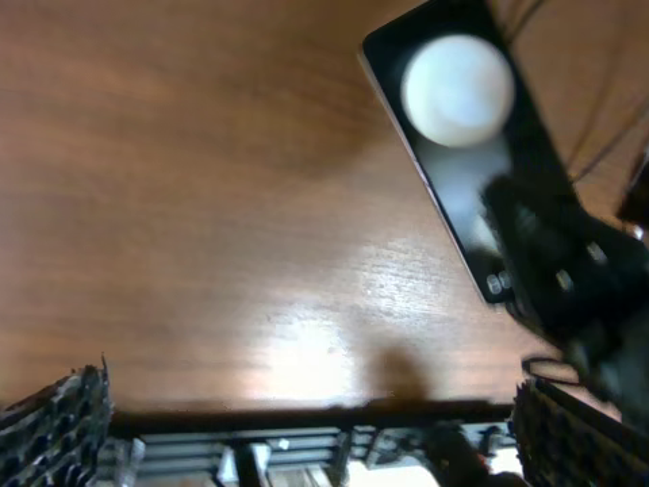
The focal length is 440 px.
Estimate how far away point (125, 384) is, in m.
0.40
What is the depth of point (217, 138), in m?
0.34
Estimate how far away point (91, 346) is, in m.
0.37
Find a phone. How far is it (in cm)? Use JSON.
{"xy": [518, 154], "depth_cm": 23.2}
